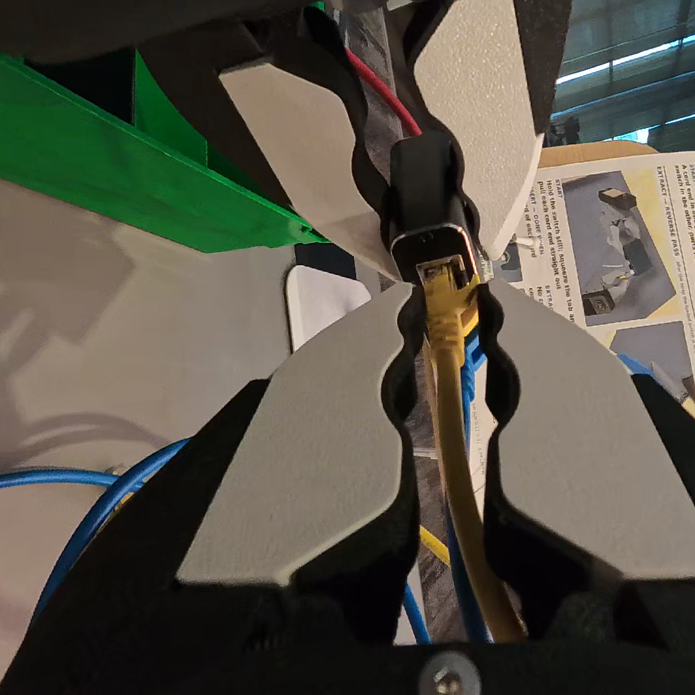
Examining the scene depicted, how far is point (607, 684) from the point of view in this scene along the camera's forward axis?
1.88 inches

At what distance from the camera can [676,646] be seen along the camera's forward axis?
0.052 m

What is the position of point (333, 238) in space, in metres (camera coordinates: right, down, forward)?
(-0.002, -0.034, 0.163)

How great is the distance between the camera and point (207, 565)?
0.072m

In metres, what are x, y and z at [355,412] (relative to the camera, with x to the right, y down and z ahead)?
(0.002, 0.011, 0.090)

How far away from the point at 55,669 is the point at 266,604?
0.83 inches

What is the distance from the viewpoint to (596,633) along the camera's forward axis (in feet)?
0.179

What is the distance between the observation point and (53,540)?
0.952 feet

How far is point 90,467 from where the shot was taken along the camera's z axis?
0.312 metres

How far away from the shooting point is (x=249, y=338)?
1.421 ft

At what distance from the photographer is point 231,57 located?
0.405ft

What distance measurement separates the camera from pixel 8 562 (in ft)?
0.897

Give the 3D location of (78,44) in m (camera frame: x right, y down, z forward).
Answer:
(-0.020, -0.024, 0.045)
